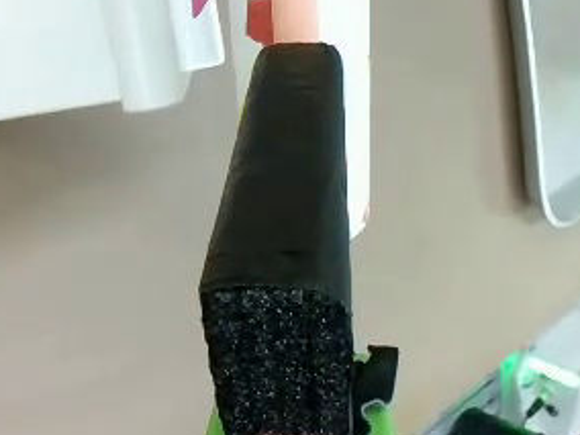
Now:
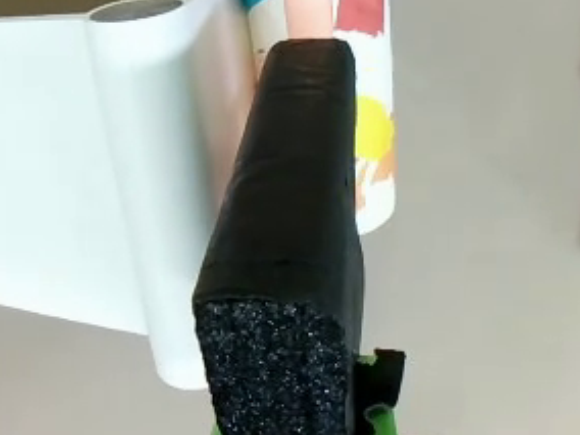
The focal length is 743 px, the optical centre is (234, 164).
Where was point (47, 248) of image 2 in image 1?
[32, 48]
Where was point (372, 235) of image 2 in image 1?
hidden
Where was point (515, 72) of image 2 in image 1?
hidden
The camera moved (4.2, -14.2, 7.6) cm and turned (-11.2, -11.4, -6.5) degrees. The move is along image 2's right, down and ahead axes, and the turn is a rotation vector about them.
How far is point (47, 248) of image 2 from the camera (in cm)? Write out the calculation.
Match in image 1: (32, 48)
Lens distortion: too large to triangulate
Depth by eye ≈ 22.6 cm
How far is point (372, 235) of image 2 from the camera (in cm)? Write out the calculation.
Match in image 1: hidden, so can't triangulate
Depth by eye ≈ 32.9 cm
